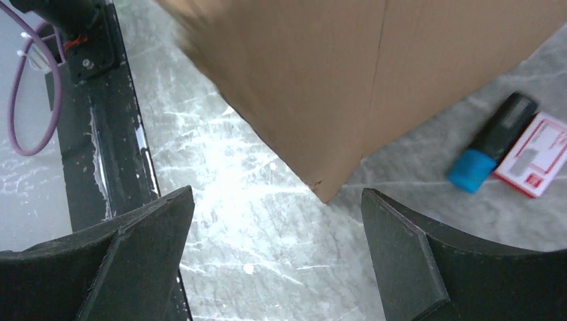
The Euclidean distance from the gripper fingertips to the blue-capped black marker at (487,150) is 21 centimetres.
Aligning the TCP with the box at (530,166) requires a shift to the right.
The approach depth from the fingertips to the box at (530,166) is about 7 centimetres.
